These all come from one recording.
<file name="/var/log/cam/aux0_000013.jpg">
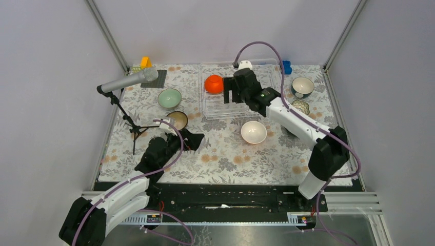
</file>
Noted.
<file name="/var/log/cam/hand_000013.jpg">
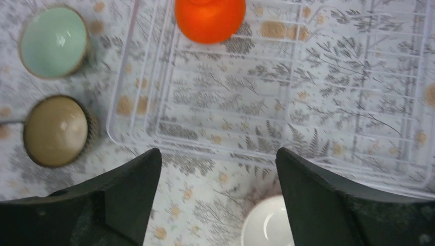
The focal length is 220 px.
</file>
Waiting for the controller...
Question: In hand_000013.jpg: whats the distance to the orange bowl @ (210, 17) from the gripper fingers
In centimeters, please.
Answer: Looks like 23.0 cm.

